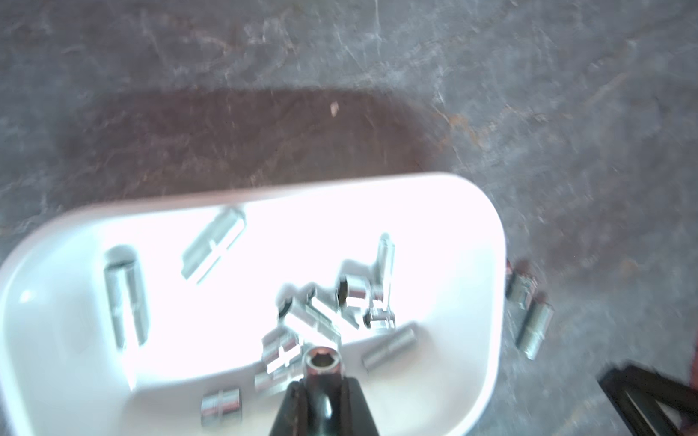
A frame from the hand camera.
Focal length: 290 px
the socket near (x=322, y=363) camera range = 8 cm.
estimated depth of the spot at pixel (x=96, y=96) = 15 cm.
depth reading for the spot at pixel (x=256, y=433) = 18 cm.
